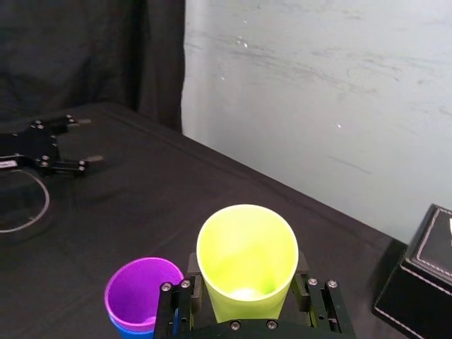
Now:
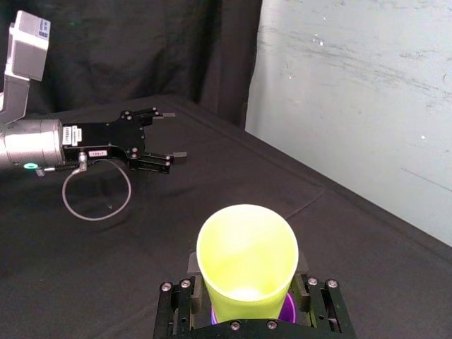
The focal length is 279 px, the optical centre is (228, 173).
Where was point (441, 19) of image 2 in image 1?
[337, 21]
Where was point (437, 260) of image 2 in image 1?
[343, 232]
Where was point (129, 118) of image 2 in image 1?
[41, 127]
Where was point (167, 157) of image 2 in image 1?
[81, 162]
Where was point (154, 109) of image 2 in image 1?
[68, 117]
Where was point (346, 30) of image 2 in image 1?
[265, 31]
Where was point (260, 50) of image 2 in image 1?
[192, 53]
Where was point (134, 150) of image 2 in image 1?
[45, 157]
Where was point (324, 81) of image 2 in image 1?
[252, 80]
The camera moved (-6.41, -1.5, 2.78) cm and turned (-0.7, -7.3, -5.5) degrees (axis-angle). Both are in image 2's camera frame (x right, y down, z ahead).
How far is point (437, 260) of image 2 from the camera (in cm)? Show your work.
Same point in image 1: (343, 232)
Lens distortion: small
Without the rotation = (343, 232) rotated by (0.7, 7.3, 5.5) degrees = (380, 245)
Parallax in x = 380 - 437 = -57 px
Pixels from centre = 380 - 228 = 152 px
Depth = (focal length * move right - pixels from centre * move ahead) / parallax = (279 * (-6.41) - 152 * 2.78) / (-57) = (-1788.39 - 422.56) / (-57) = -2210.95 / (-57) = 38.8 cm
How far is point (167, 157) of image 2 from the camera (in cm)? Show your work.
Same point in image 1: (81, 162)
Lens distortion: small
Without the rotation = (81, 162) rotated by (0.7, 7.3, 5.5) degrees = (125, 148)
Parallax in x = 125 - 167 = -42 px
Pixels from centre = 125 - 228 = -103 px
Depth = (focal length * move right - pixels from centre * move ahead) / parallax = (279 * (-6.41) - (-103) * 2.78) / (-42) = (-1788.39 - (-286.34)) / (-42) = -1502.05 / (-42) = 35.8 cm
